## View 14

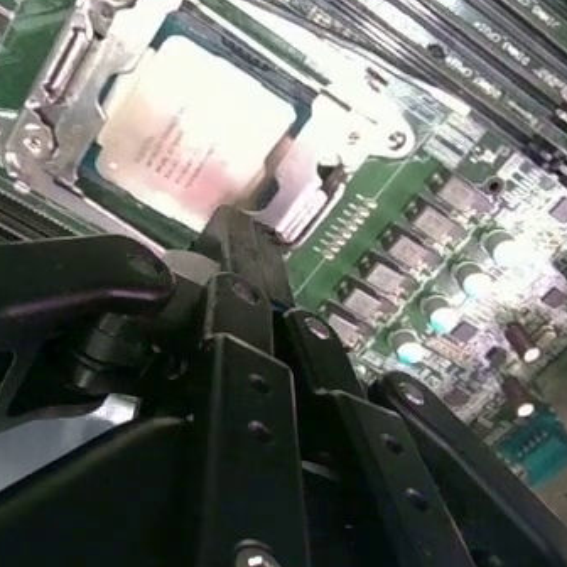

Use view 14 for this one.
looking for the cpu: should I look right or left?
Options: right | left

left

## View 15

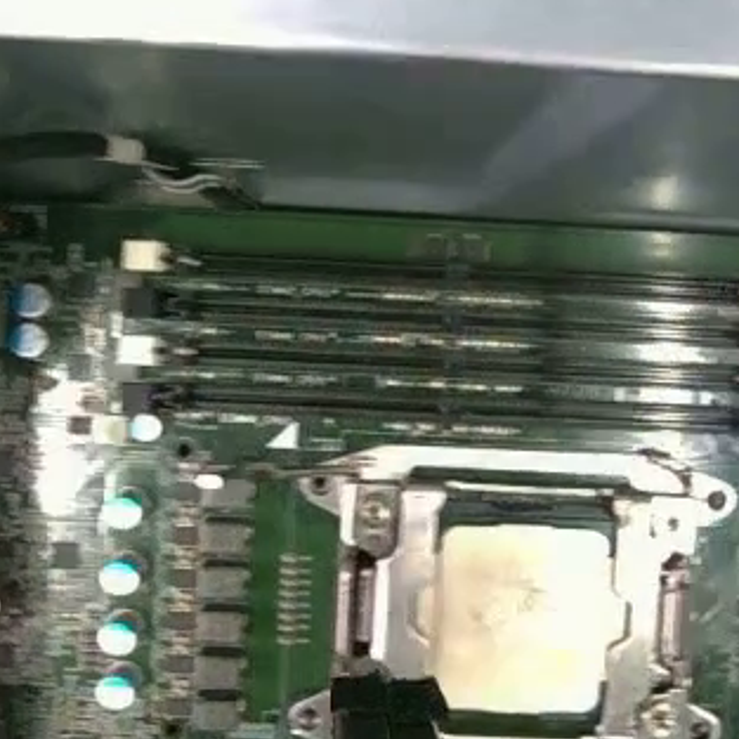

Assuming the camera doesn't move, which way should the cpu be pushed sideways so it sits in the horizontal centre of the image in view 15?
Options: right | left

left

